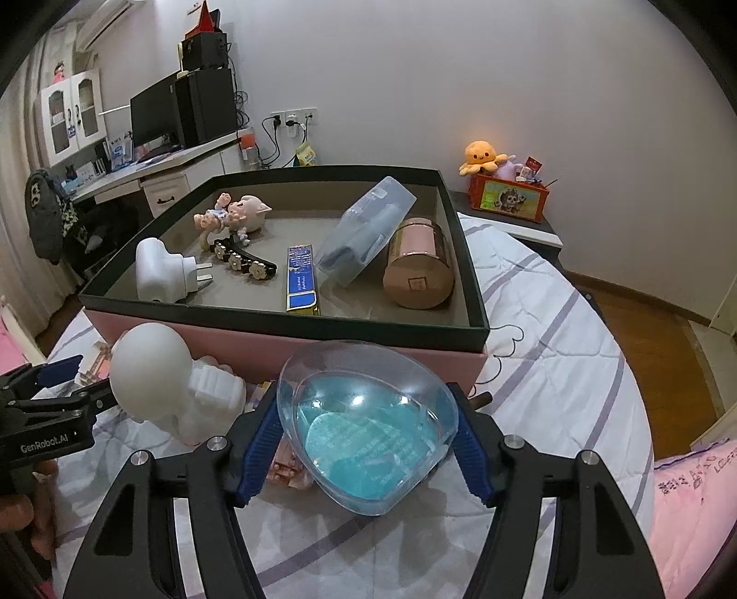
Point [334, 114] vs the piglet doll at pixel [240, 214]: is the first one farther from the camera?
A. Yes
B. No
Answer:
A.
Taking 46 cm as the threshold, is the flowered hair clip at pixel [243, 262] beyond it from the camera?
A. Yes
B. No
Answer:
B.
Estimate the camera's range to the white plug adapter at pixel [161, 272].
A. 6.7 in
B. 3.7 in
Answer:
A.
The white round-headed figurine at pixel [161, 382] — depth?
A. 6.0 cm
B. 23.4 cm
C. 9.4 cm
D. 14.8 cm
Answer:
C.
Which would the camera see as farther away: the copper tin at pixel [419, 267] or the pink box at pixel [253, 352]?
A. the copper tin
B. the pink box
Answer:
A.
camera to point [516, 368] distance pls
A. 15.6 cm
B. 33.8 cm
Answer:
A.
